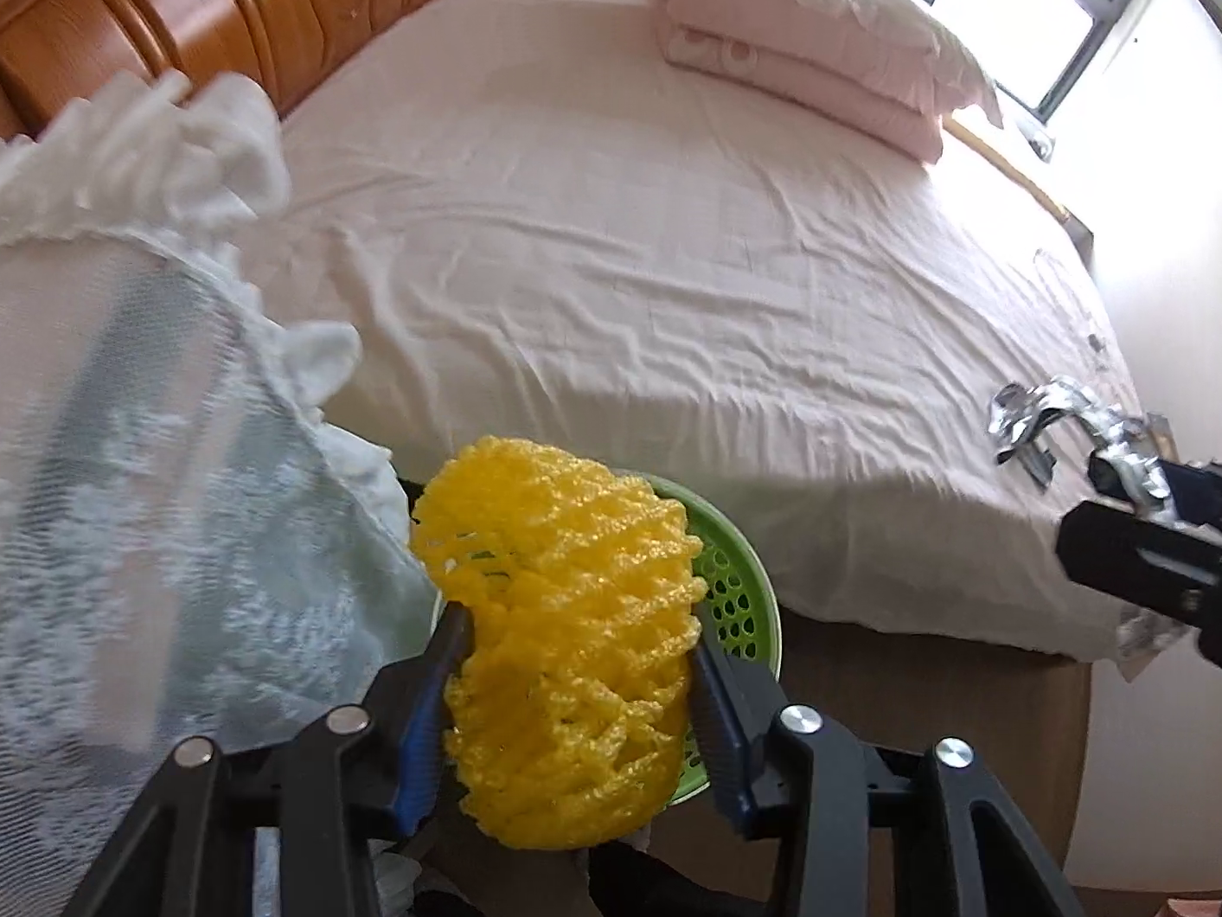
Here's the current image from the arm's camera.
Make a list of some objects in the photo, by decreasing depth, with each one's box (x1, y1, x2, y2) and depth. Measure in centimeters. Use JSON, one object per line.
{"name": "pink folded blanket", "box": [657, 6, 944, 164], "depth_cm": 74.1}
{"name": "green plastic basket", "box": [641, 474, 783, 805], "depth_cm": 42.7}

